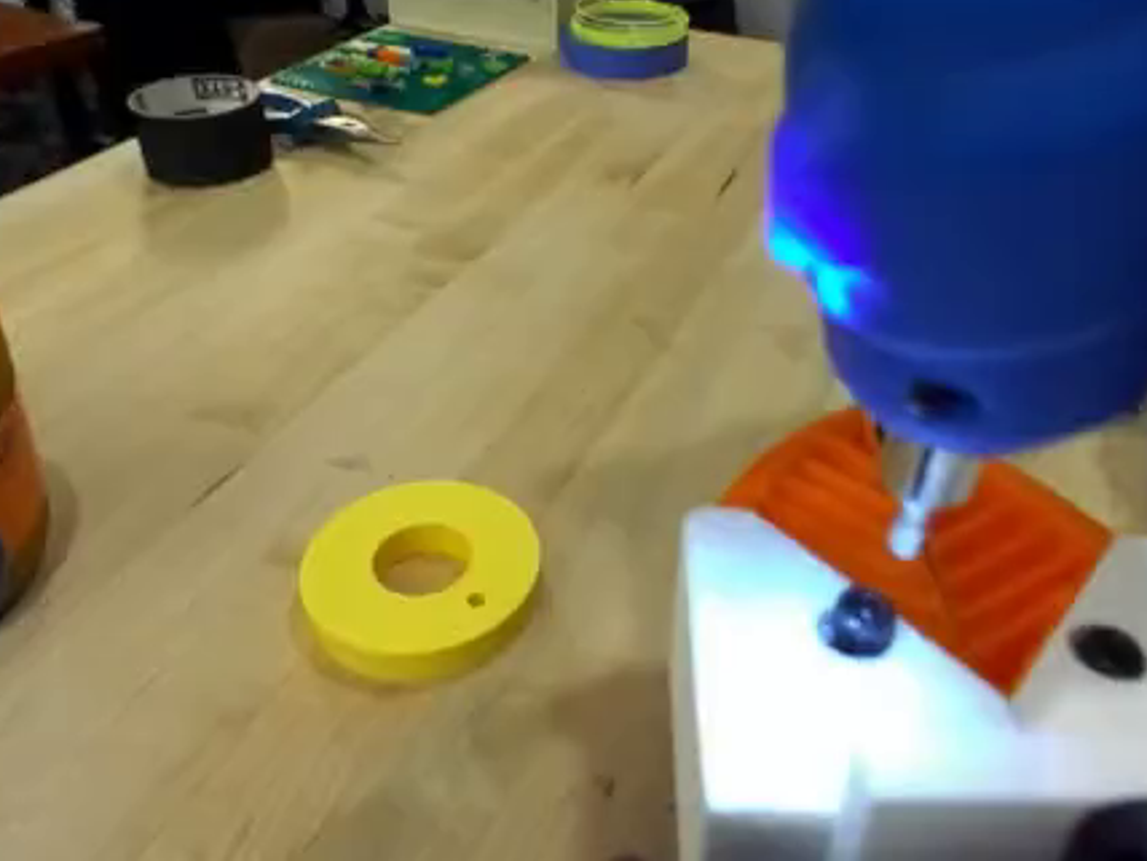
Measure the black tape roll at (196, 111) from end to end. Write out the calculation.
Actual size ≈ 8.1 cm
Opposite edges: (141, 144), (263, 114)
Size in pixels = sqrt((263 - 141)^2 + (144 - 114)^2) = 126 px
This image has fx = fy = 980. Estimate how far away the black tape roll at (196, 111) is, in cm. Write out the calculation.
Depth = focal length * actual size / size in pixels = 980 * 8.1 / 126 = 63.0 cm
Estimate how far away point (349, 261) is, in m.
0.584
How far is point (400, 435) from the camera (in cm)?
45.2
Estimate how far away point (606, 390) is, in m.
0.486
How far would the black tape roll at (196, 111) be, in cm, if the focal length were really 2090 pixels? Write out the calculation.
Depth = focal length * actual size / size in pixels = 2090 * 8.1 / 126 = 134.4 cm
